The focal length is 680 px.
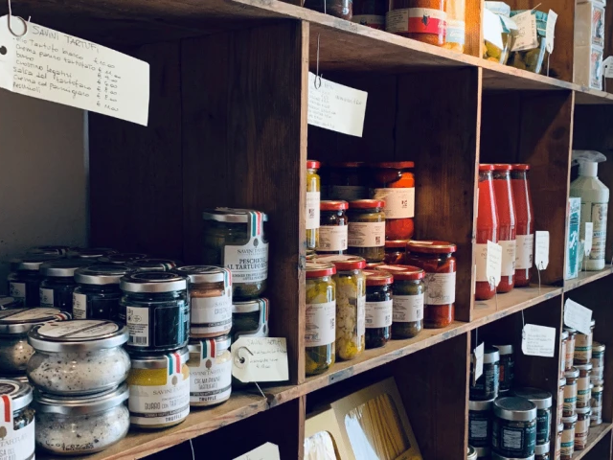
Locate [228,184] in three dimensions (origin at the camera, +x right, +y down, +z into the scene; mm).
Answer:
(-131, -76, 1135)

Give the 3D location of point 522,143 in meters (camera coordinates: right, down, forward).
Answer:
(0.67, -0.27, 2.10)

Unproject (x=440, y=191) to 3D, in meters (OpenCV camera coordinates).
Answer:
(0.31, -0.09, 1.59)

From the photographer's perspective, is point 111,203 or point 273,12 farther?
point 111,203

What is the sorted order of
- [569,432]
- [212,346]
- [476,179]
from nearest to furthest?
[212,346], [476,179], [569,432]

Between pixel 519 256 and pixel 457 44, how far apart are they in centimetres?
78

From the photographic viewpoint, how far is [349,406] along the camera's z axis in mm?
1543

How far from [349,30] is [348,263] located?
1.31 ft

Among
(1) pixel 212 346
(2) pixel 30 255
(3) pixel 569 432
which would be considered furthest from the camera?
(3) pixel 569 432

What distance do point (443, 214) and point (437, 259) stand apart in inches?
5.8

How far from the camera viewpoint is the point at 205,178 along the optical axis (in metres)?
1.17

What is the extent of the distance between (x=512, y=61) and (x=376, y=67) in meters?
0.59

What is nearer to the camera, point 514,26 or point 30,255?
point 30,255

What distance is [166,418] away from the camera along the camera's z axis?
0.89 meters

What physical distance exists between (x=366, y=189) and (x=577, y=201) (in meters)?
0.91

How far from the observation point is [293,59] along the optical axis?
103 cm

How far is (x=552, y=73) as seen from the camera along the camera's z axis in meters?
2.00

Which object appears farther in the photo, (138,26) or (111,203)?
(111,203)

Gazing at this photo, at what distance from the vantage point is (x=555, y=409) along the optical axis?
2047mm

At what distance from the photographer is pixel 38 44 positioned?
32.1 inches

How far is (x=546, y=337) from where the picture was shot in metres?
2.01

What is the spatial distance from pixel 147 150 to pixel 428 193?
2.22 ft

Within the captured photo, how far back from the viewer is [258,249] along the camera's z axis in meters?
1.04
